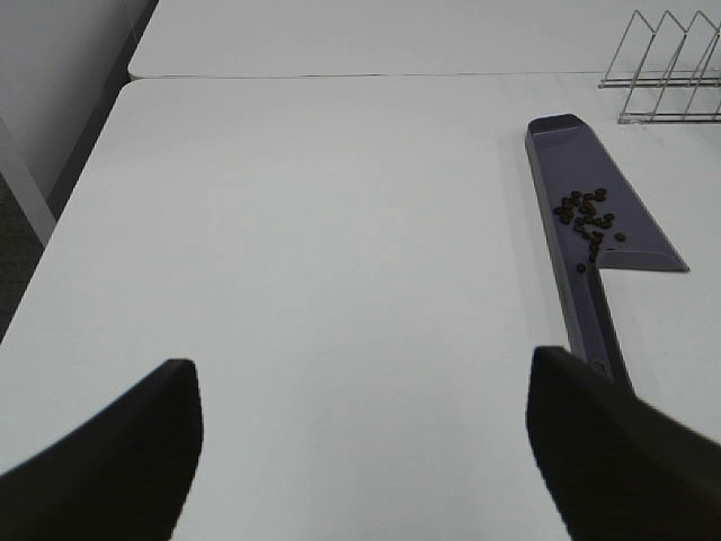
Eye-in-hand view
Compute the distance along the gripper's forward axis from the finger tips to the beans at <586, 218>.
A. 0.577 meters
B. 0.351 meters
B. 0.351 meters
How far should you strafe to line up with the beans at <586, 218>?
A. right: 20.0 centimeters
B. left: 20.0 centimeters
A. right: 20.0 centimeters
